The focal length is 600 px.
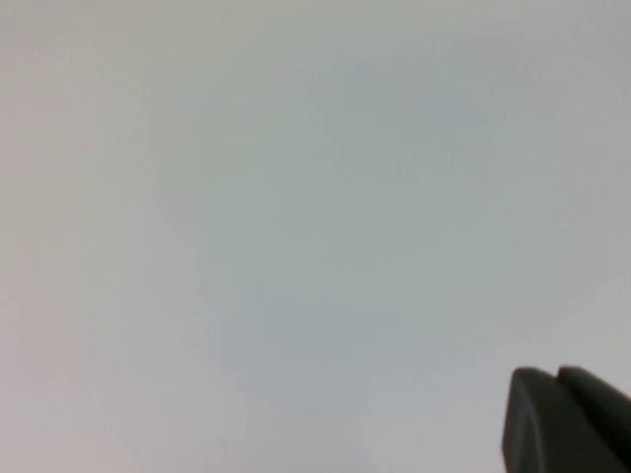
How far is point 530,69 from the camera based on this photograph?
0.344m

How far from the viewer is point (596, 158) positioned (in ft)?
1.119

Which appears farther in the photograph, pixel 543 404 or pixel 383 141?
pixel 383 141

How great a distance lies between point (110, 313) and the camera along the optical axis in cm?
36.4

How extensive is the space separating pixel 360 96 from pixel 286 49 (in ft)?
0.171

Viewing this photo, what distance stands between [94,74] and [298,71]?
0.407ft

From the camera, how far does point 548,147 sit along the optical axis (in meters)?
0.343

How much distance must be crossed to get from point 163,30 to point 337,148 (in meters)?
0.128

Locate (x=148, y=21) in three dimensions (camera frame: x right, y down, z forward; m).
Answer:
(-0.100, -0.138, 0.363)

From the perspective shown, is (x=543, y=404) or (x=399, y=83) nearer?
(x=543, y=404)

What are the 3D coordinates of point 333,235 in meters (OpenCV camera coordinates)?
(0.012, -0.008, 0.352)

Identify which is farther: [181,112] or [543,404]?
[181,112]

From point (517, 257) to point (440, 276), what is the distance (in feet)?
0.146

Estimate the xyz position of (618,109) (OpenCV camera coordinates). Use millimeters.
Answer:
(172, -79, 340)

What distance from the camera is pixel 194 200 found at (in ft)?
1.180

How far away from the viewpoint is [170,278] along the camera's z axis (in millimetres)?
361

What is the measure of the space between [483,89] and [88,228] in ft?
0.813

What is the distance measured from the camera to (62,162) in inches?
14.40

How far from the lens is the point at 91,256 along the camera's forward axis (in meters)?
0.365

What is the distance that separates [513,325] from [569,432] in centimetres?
26.6

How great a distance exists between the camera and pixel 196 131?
14.16 inches
